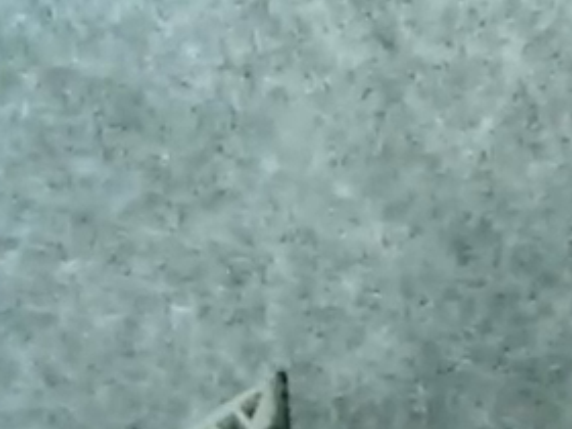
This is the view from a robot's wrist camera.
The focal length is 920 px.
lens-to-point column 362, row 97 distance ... 134 millimeters
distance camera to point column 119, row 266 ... 125 millimeters
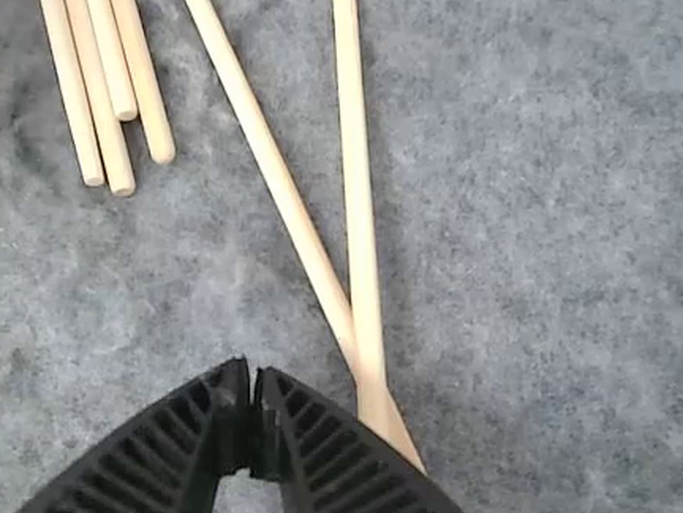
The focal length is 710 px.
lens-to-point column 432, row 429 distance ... 147 millimeters
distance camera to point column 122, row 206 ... 161 millimeters
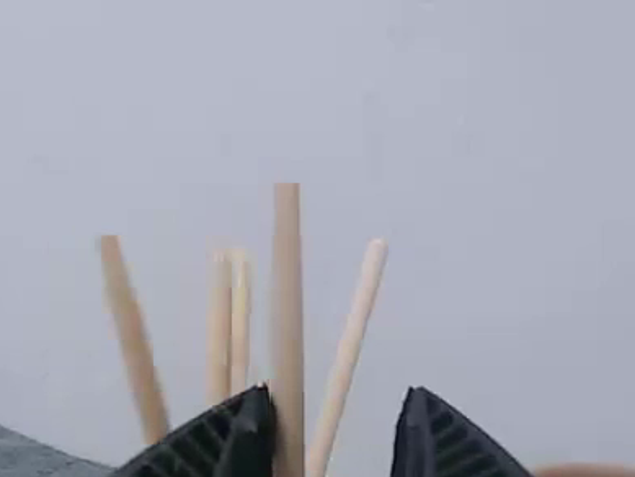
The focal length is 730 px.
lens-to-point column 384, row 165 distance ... 397 millimeters
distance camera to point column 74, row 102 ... 452 millimeters
